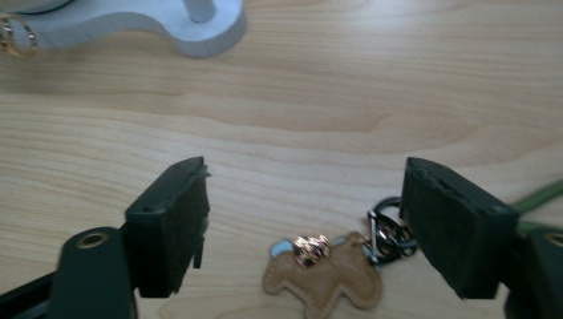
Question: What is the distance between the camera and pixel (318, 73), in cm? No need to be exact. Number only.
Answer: 19

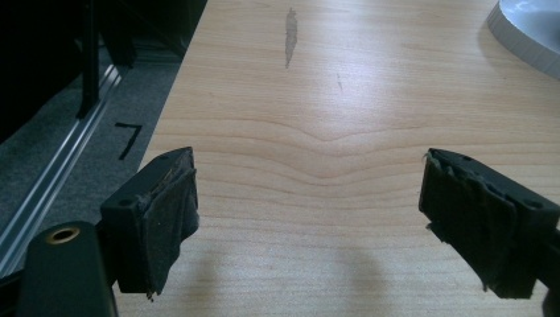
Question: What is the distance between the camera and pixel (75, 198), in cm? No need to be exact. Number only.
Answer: 95

